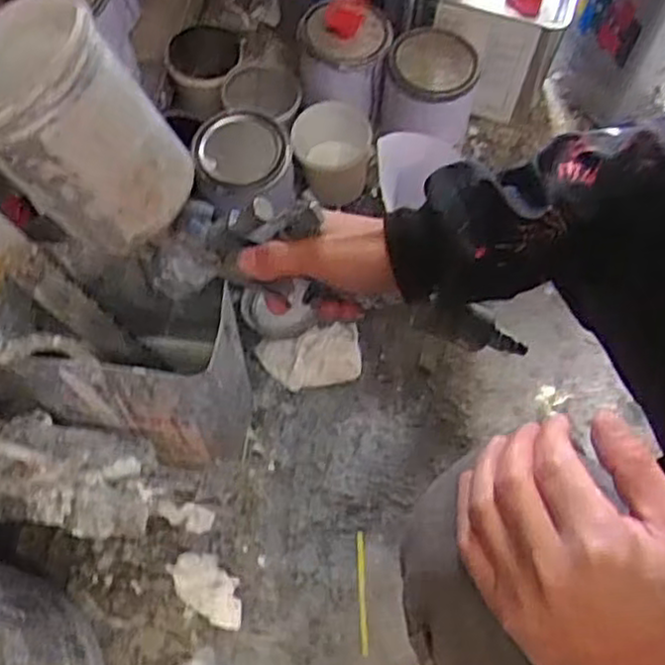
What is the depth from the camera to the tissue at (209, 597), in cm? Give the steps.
Opposite edges: (176, 560), (241, 626)
Real span across the view ≈ 9.1 cm
Span in pixels = √((241 − 176)² + (626 − 560)²) = 93 px
Focal length ≈ 730 px
Distance from the camera = focal length × real span / span in pixels = 730 × 9.1 / 93 = 71.4 cm
